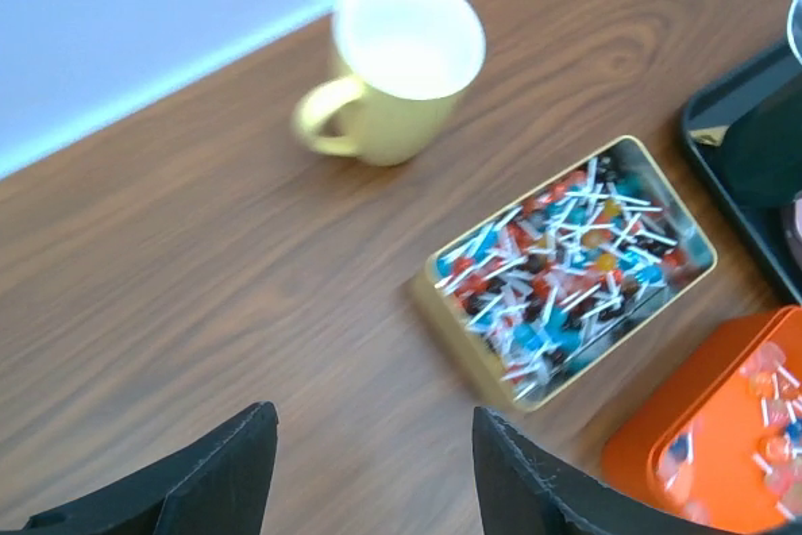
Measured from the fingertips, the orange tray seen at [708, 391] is thirty centimetres away.
